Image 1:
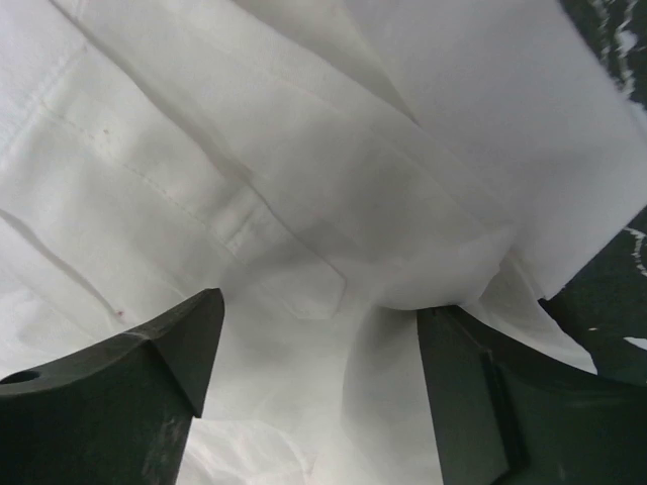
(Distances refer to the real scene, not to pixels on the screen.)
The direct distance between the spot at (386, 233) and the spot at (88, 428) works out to 94 millimeters.
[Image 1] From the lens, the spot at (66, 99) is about 143 millimeters away.
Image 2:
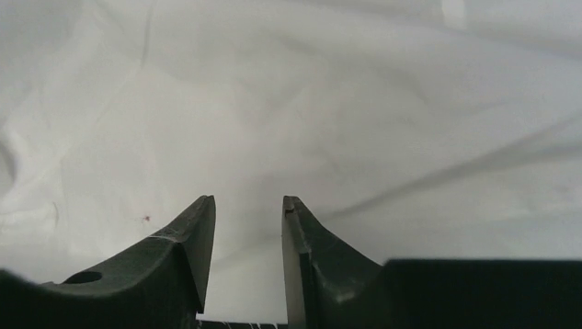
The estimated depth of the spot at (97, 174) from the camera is 237 millimeters.
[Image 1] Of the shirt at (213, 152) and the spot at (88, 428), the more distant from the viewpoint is the shirt at (213, 152).
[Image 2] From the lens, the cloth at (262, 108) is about 201 millimeters away.
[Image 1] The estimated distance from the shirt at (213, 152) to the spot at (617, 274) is 133 millimeters.
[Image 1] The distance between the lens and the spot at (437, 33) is 112 millimeters.
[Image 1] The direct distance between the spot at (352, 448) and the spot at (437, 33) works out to 157 millimeters.
